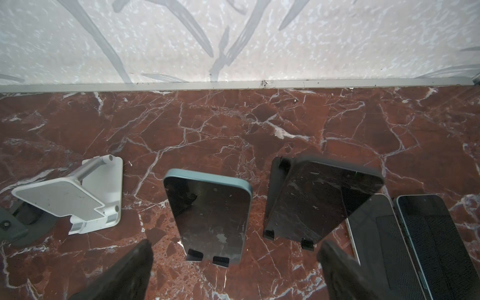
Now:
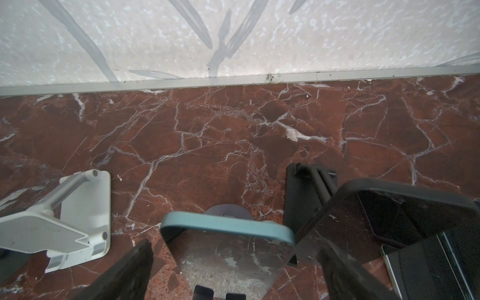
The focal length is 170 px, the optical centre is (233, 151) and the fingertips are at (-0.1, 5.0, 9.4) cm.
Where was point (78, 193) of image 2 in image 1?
[96, 173]
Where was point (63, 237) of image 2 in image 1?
[85, 204]
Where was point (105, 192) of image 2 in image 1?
[118, 174]
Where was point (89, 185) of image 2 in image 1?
[105, 168]
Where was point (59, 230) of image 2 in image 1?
[84, 197]
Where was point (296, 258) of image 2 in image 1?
[274, 233]
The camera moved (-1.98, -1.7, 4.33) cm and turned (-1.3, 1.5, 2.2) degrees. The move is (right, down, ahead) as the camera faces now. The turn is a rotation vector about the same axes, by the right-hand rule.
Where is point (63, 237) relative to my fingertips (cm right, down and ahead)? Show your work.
Match in image 1: (85, 204)
Lens distortion: small
Corrected for the turn = (85, 204) rotated by (1.3, -1.5, -2.2) degrees = (80, 207)
Shift in y = 207 - 237 = -30 px
Pixels from centre = 207 - 151 = 56 px
Depth = (focal length * move down - pixels from centre * move ahead) / shift = (170 * (-1.7) - 56 * 4.33) / (-30) = (-289 - 242.48) / (-30) = -531.48 / (-30) = 17.7 cm
Right of the camera ≈ -17.8 cm
Down from the camera ≈ 8.5 cm
From the fingertips = (right, down, depth) - fingertips = (-17.8, 8.5, 17.7) - (-0.1, 5.0, 9.4) = (-17.7, 3.5, 8.3) cm
Between the fingers? no
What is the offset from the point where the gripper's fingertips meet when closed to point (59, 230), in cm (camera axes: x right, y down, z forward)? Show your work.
Match in image 1: (84, 197)
Lens distortion: small
Corrected for the turn = (84, 197) rotated by (1.3, -1.5, -2.2) degrees = (79, 200)
Shift in y = 200 - 230 = -30 px
Pixels from centre = 200 - 151 = 49 px
Depth = (focal length * move down - pixels from centre * move ahead) / shift = (170 * (-1.7) - 49 * 4.33) / (-30) = (-289 - 212.17) / (-30) = -501.17 / (-30) = 16.7 cm
Right of the camera ≈ -17.2 cm
Down from the camera ≈ 7.3 cm
From the fingertips = (right, down, depth) - fingertips = (-17.2, 7.3, 16.7) - (-0.1, 5.0, 9.4) = (-17.1, 2.3, 7.3) cm
Between the fingers? no
